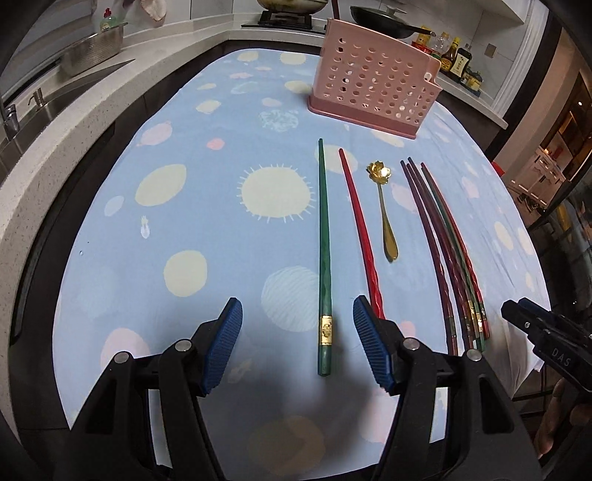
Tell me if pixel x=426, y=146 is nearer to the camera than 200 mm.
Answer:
No.
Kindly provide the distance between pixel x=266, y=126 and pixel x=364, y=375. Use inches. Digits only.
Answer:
10.6
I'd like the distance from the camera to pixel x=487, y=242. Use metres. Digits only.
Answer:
0.223
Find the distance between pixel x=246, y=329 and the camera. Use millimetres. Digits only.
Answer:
134
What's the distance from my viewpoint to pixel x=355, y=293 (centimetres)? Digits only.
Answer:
16.0
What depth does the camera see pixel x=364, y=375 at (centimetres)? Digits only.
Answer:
12.8
